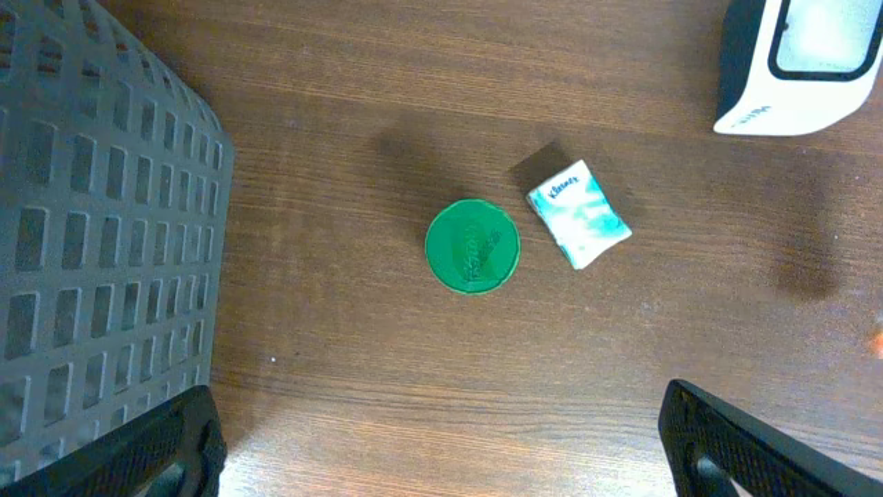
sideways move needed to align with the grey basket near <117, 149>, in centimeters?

17.7 to the left

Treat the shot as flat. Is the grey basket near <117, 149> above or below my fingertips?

above

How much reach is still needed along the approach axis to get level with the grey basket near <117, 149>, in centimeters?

17.0

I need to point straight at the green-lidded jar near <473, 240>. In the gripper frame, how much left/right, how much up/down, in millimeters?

22 to the right and 59 down

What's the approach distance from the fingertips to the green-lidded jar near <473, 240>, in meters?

0.211

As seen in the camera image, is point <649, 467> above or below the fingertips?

below

